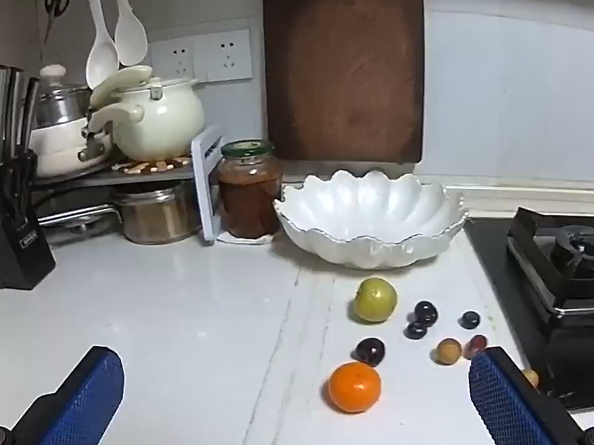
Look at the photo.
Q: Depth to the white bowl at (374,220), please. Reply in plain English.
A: Looking through the camera, the white bowl at (374,220) is about 70.1 cm away.
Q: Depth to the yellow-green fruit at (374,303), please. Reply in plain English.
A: Looking through the camera, the yellow-green fruit at (374,303) is about 43.7 cm away.
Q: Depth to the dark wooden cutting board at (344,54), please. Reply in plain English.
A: Looking through the camera, the dark wooden cutting board at (344,54) is about 64.8 cm away.
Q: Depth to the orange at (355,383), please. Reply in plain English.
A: Looking through the camera, the orange at (355,383) is about 33.0 cm away.
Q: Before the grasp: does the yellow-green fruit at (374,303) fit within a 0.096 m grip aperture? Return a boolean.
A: true
